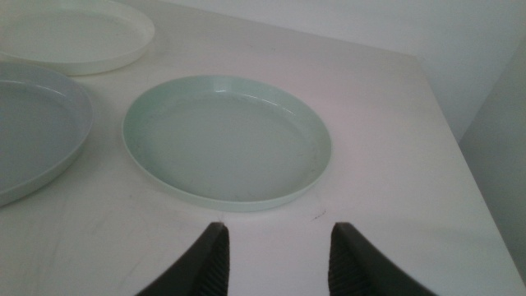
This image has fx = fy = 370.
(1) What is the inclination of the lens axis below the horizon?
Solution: 39 degrees.
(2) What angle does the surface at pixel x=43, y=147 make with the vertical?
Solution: 89 degrees.
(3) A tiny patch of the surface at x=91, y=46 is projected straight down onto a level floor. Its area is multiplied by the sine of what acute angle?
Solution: 89 degrees.
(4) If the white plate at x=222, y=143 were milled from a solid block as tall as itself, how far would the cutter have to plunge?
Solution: 1.5 cm.
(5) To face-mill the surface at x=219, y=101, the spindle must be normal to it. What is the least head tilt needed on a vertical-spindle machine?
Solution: 3 degrees.
